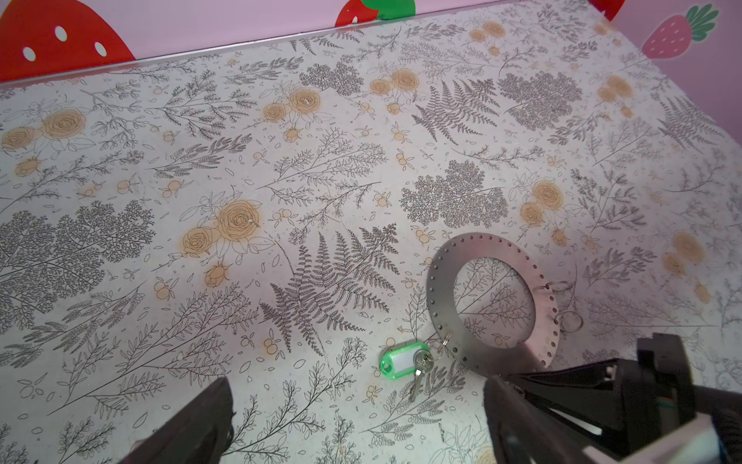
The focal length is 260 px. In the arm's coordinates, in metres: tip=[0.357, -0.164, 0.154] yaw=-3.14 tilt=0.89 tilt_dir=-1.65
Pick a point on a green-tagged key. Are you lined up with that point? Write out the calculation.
Green-tagged key: pixel (403, 362)
Spot straight below the gripper: (341, 379)
Gap right in the picture ≈ 0.055 m
Gap up in the picture ≈ 0.013 m
Picture right, in the arm's axes = (cos(yaw), sin(yaw)) = (cos(-3.14), sin(-3.14)) = (-1.000, -0.002)
Picture up, in the arm's axes = (-sin(yaw), cos(yaw)) = (0.002, -1.000)
Move = gap right × picture right + gap up × picture up = 0.055 × (-1.000, -0.002) + 0.013 × (0.002, -1.000) = (-0.055, -0.013) m
Target = tip + move = (0.357, -0.164) + (-0.055, -0.013) = (0.302, -0.177) m
Distance to move = √((-0.055)² + (-0.013)²) = 0.057 m
Lined up (within 0.02 m)? 0.057 ≥ 0.02, so no
